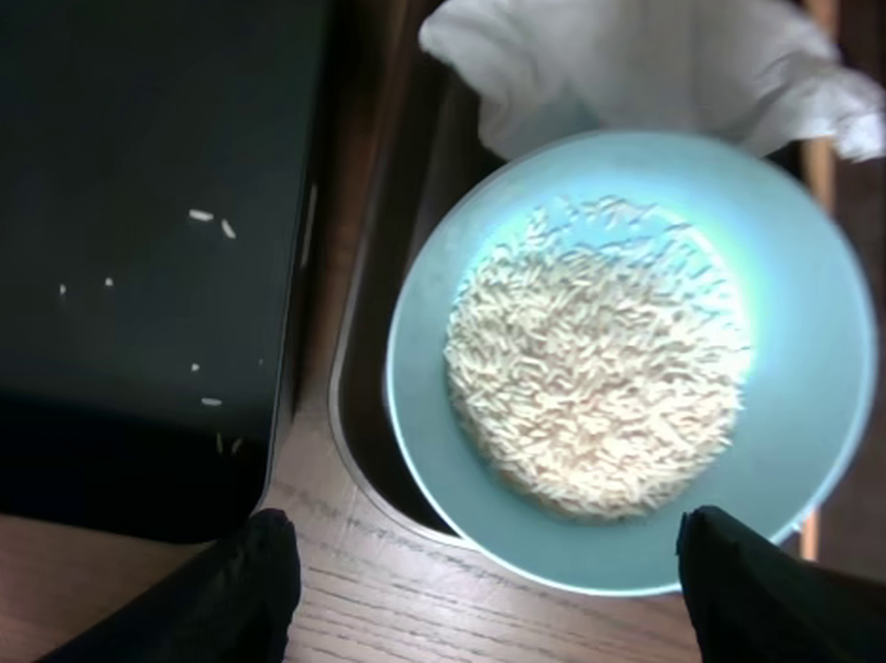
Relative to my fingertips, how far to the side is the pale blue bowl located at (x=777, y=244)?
right 0.078 m

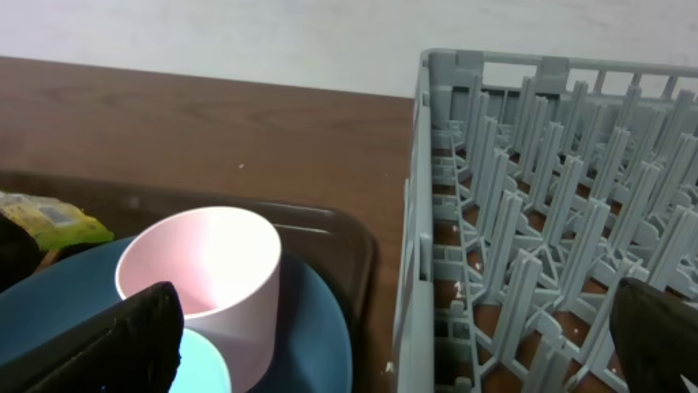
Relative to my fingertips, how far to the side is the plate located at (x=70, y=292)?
left 0.182 m

